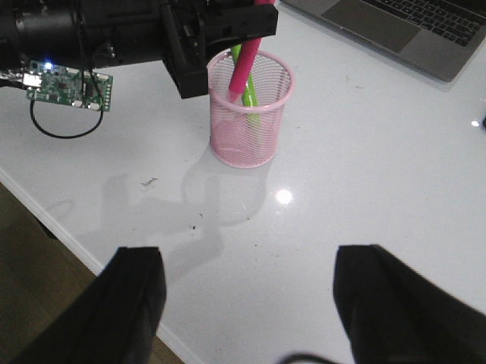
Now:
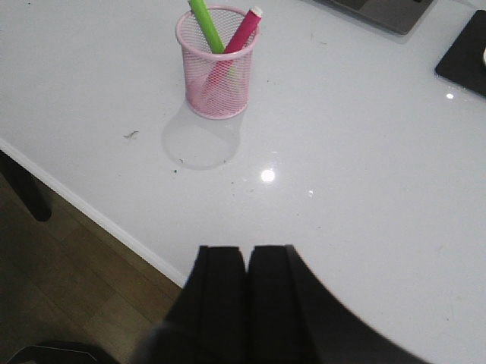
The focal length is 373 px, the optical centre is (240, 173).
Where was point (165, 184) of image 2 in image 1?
[181, 241]
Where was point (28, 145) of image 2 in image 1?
[39, 187]
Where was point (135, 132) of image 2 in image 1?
[154, 179]
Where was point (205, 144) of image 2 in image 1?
[227, 196]
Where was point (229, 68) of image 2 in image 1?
[259, 120]
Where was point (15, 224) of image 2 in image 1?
[27, 239]
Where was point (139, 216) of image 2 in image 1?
hidden
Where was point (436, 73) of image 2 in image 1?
[483, 127]
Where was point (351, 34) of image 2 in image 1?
[390, 79]
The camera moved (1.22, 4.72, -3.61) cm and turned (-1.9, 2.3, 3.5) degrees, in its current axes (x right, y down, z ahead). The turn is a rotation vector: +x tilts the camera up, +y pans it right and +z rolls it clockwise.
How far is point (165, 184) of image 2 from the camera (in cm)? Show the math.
In image 1: (181, 241)
Lens distortion: small
With the camera's turn undone = (181, 241) rotated by (1.9, -2.3, -3.5) degrees = (170, 233)
Shift in y = 233 - 184 = 49 px
Pixels from centre = 233 - 173 = 60 px
Depth = (focal length * move down - pixels from centre * move ahead) / shift = (373 * 4.72 - 60 * (-3.61)) / 49 = (1760.56 - (-216.6)) / 49 = 1977.16 / 49 = 40.4 cm
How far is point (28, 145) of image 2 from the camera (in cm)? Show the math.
In image 1: (39, 187)
Lens distortion: small
With the camera's turn undone = (39, 187) rotated by (1.9, -2.3, -3.5) degrees = (20, 188)
Shift in y = 188 - 145 = 43 px
Pixels from centre = 188 - 173 = 15 px
Depth = (focal length * move down - pixels from centre * move ahead) / shift = (373 * 4.72 - 15 * (-3.61)) / 43 = (1760.56 - (-54.15)) / 43 = 1814.71 / 43 = 42.2 cm
